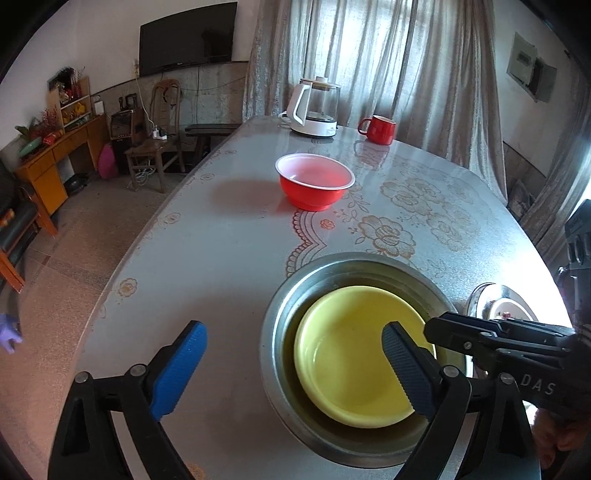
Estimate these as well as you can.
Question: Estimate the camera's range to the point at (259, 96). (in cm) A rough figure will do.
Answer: 147 centimetres

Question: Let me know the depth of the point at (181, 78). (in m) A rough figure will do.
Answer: 1.37 metres

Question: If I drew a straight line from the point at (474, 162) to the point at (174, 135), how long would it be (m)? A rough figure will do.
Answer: 2.62 metres

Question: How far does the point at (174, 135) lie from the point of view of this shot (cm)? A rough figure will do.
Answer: 167 centimetres

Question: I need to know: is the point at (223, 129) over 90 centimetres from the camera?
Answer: yes

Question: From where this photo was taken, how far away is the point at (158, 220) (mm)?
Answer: 278 millimetres

